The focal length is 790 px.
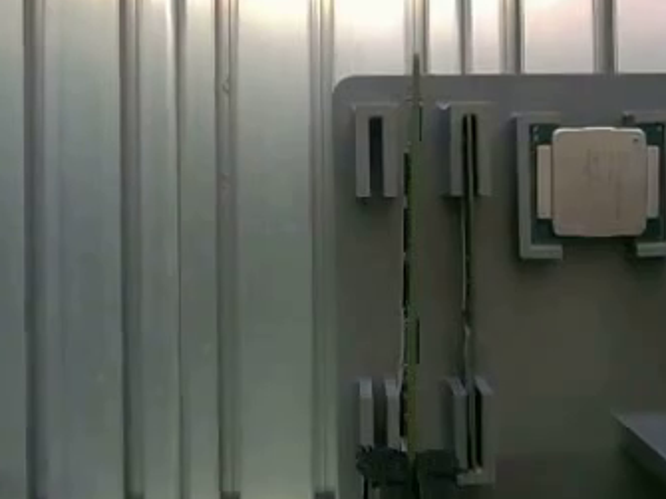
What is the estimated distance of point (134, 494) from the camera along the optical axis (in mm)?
337

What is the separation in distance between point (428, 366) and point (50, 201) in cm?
17.0

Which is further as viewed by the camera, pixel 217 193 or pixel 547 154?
pixel 217 193

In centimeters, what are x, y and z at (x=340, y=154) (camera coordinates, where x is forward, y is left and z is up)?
(32.0, -0.3, 3.9)

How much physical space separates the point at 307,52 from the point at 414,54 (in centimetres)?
4.5

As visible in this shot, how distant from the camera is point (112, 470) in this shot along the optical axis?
336 mm

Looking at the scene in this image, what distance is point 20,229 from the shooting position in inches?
12.97

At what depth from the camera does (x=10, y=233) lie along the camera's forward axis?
0.329 m

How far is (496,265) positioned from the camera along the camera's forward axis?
0.319 meters

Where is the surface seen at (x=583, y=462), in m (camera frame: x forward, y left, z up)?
(0.326, -0.103, -0.087)

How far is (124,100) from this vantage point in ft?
1.076

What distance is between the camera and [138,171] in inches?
12.95

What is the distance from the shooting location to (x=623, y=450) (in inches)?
12.80

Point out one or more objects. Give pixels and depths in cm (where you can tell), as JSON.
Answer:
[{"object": "square processor chip", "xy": [597, 177], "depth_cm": 30.4}, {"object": "ram", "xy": [412, 295]}, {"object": "holder", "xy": [571, 350], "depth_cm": 32.2}]

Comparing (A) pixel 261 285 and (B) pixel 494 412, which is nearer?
(B) pixel 494 412

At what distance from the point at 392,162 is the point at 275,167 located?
0.183 feet

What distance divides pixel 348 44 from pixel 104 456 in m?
0.199

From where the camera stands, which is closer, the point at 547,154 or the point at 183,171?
the point at 547,154
